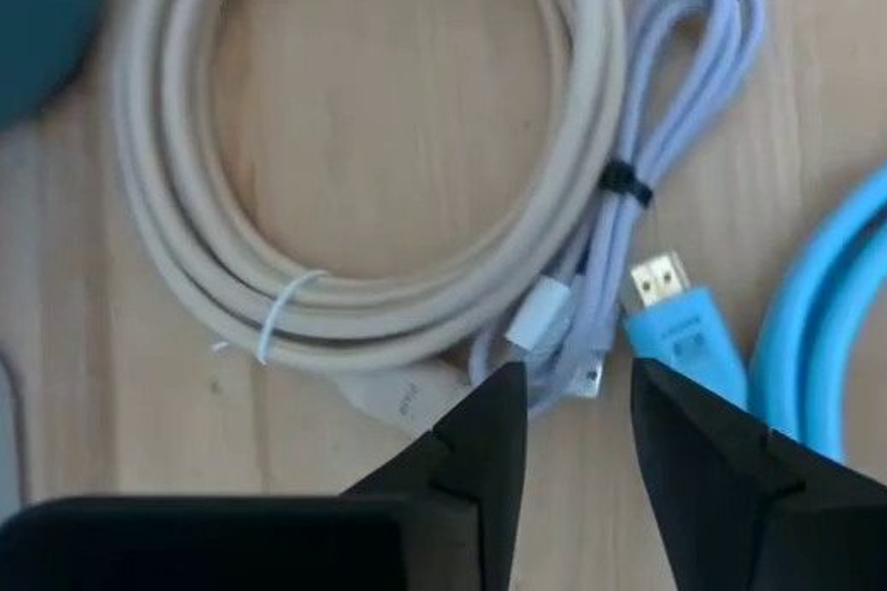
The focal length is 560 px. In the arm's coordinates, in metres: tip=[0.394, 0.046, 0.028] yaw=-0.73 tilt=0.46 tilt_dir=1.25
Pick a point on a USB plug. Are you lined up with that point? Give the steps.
USB plug: pixel (678, 324)
Going straight down, the gripper lands at: (582, 374)
Offset right in the picture ≈ 0.020 m
Offset up in the picture ≈ 0.010 m
Picture right, in the arm's axes = (cos(yaw), sin(yaw)) = (cos(-0.73), sin(-0.73)) = (0.745, -0.667)
Picture up, in the arm's axes = (-sin(yaw), cos(yaw)) = (0.667, 0.745)
Move = offset right × picture right + offset up × picture up = 0.020 × (0.745, -0.667) + 0.010 × (0.667, 0.745) = (0.022, -0.006) m
Goal = tip + move = (0.394, 0.046) + (0.022, -0.006) = (0.416, 0.040) m
Length of the move = √(0.022² + (-0.006)²) = 0.023 m
Lined up (within 0.02 m)? 0.023 ≥ 0.02, so no
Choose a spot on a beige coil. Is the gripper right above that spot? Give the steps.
Beige coil: pixel (343, 179)
Going straight down, the gripper lands at: (582, 374)
Offset right in the picture ≈ -0.063 m
Offset up in the picture ≈ 0.048 m
Picture right, in the arm's axes = (cos(yaw), sin(yaw)) = (cos(-0.73), sin(-0.73)) = (0.745, -0.667)
Picture up, in the arm's axes = (-sin(yaw), cos(yaw)) = (0.667, 0.745)
Move = offset right × picture right + offset up × picture up = -0.063 × (0.745, -0.667) + 0.048 × (0.667, 0.745) = (-0.015, 0.078) m
Goal = tip + move = (0.394, 0.046) + (-0.015, 0.078) = (0.379, 0.124) m
Length of the move = √((-0.015)² + 0.078²) = 0.079 m
Lined up (within 0.02 m)? 0.079 ≥ 0.02, so no
